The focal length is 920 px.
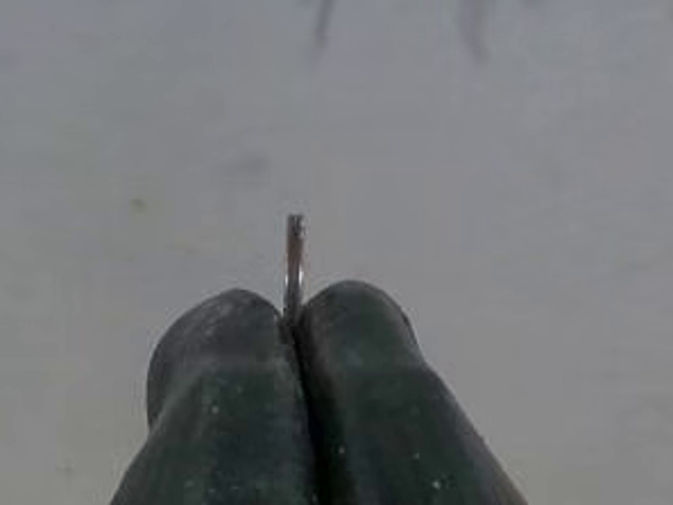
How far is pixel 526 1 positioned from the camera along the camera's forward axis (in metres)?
0.53

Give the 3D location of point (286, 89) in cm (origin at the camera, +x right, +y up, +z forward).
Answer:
(-3.1, 9.9, 55.4)

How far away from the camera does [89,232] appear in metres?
0.60

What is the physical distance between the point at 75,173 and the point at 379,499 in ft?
1.80

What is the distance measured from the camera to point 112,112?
1.845ft

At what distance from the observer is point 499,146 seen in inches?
22.47

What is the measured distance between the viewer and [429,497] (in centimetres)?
6.5

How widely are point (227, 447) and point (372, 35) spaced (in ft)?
1.62

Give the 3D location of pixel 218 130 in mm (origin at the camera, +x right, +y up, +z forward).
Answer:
(-74, 77, 567)

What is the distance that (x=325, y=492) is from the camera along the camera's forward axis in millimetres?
69

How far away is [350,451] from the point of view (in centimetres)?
7.0

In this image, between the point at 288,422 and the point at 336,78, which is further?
the point at 336,78

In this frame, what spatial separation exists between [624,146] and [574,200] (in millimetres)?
42

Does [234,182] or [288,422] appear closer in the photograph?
[288,422]

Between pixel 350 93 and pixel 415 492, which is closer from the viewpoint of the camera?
pixel 415 492

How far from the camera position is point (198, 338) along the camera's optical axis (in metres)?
0.09

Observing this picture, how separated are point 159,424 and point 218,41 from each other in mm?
494

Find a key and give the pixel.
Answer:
[293, 263]
